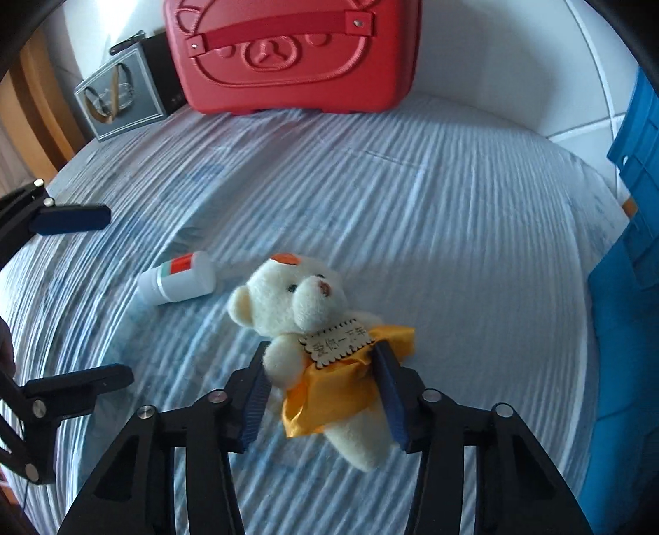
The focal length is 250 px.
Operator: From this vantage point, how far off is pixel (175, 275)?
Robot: 5.2 inches
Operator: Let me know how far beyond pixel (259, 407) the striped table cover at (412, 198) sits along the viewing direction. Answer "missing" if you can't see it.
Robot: 4.0 inches
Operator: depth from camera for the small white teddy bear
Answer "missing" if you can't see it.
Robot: 3.9 inches
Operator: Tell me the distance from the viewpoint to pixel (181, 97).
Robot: 13.1 inches
